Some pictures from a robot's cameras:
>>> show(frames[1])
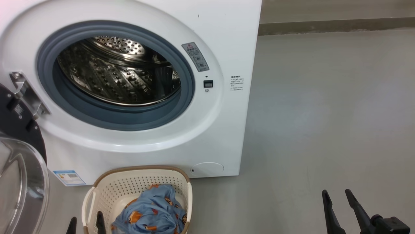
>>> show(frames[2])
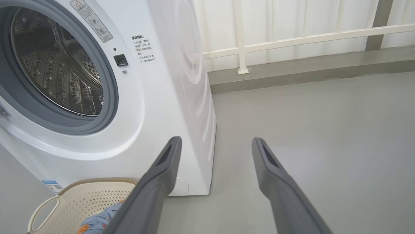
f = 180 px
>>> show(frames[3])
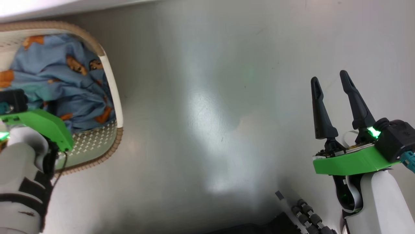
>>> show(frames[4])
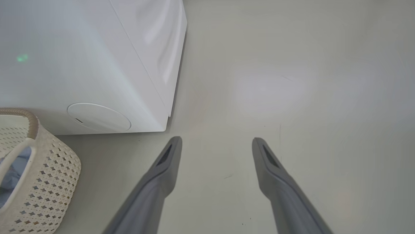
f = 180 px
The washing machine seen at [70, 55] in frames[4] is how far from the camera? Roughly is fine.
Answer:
about 20 centimeters
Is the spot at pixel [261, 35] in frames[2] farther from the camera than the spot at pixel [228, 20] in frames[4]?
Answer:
yes
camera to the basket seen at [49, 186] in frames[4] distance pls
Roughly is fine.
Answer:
about 28 centimeters
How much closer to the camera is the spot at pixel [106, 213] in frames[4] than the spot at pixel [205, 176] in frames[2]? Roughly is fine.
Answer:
21 centimeters
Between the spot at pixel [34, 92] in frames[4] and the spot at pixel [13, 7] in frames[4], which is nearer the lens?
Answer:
the spot at pixel [13, 7] in frames[4]
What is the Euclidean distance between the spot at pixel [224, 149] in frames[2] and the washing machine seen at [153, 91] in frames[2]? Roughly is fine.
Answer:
about 45 centimeters
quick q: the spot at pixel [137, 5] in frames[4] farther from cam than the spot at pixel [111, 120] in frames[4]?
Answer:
no
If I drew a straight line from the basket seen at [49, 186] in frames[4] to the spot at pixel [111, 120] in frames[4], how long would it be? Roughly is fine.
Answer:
about 14 centimeters
